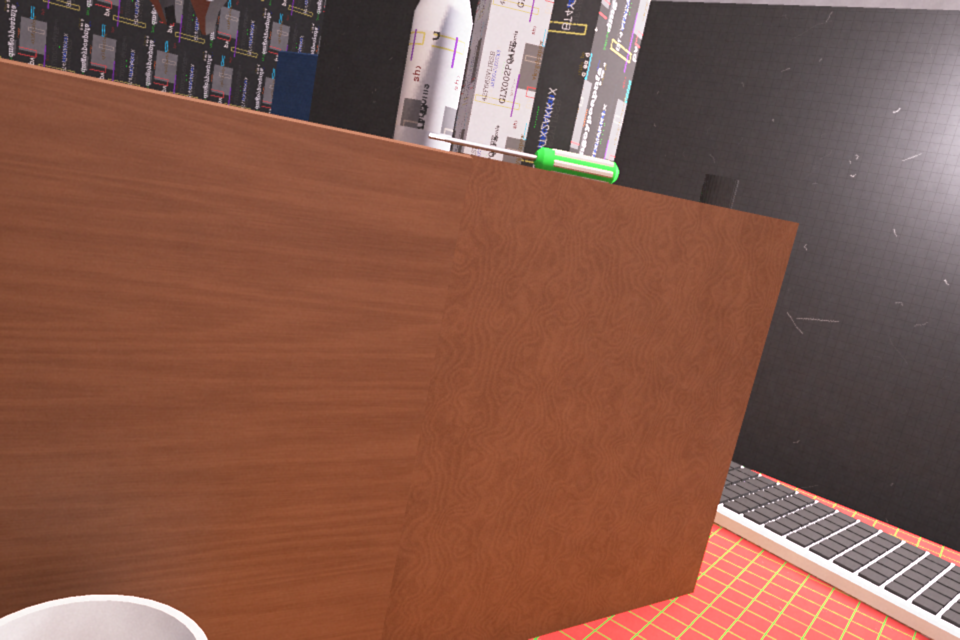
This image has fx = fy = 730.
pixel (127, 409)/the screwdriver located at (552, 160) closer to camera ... pixel (127, 409)
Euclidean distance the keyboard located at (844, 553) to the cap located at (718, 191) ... 33 cm
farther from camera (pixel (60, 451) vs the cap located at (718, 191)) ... the cap located at (718, 191)
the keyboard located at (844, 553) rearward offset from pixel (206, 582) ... 29 cm
